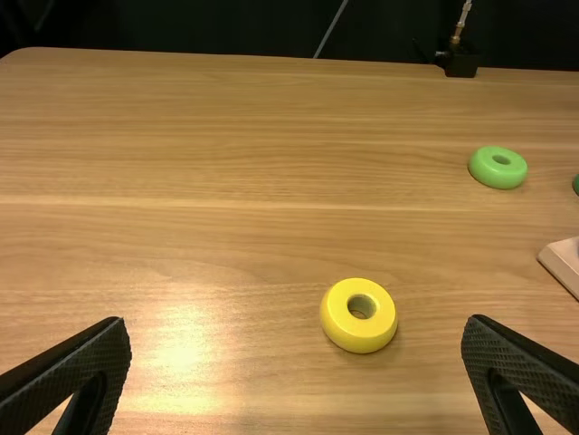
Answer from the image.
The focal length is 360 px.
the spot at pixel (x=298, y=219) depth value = 11.8 inches.
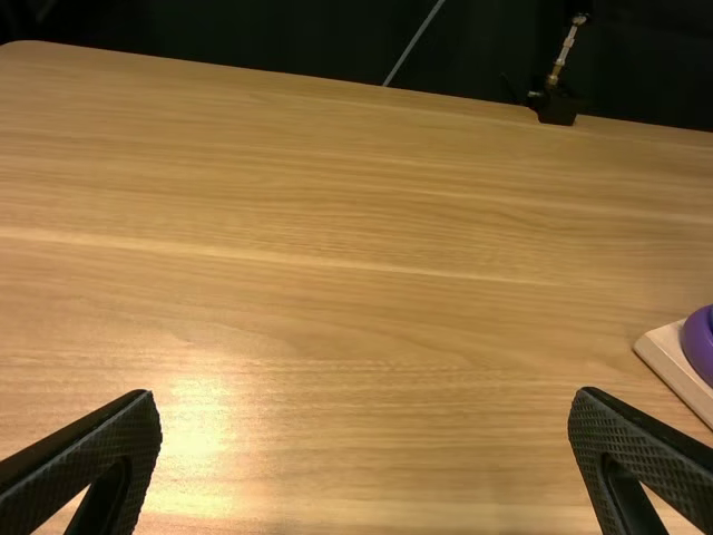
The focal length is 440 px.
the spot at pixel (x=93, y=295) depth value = 10.3 inches.
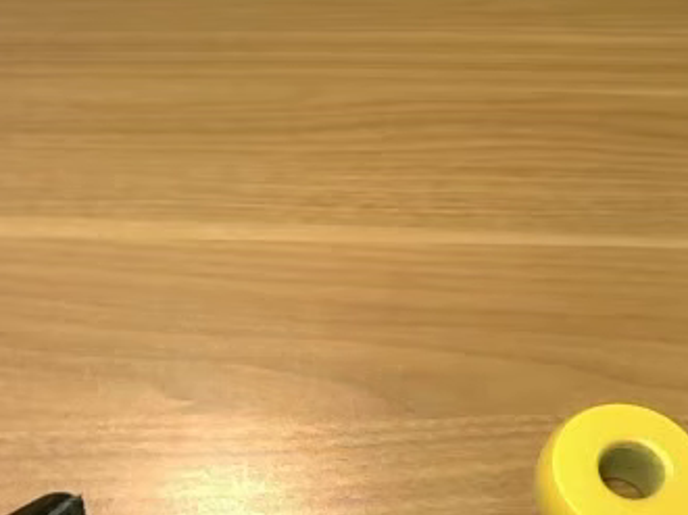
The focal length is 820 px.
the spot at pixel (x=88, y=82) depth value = 15.7 inches.
